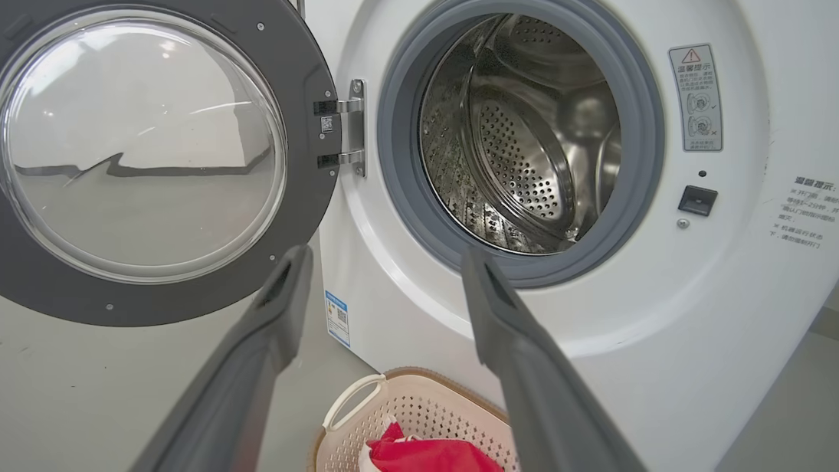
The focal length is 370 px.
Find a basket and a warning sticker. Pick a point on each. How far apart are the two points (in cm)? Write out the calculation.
Basket: pixel (438, 411), depth ≈ 58.1 cm
Warning sticker: pixel (693, 67), depth ≈ 28.6 cm
Gap in the image plane ≈ 44.2 cm
Depth gap = 58.1 - 28.6 = 29.5 cm
Distance = sqrt(gap in the image plane^2 + depth gap^2) = sqrt(44.2^2 + 29.5^2) = 53.1 cm
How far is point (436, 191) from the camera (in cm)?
62.4
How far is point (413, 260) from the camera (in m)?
0.59
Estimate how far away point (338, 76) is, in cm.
55.5
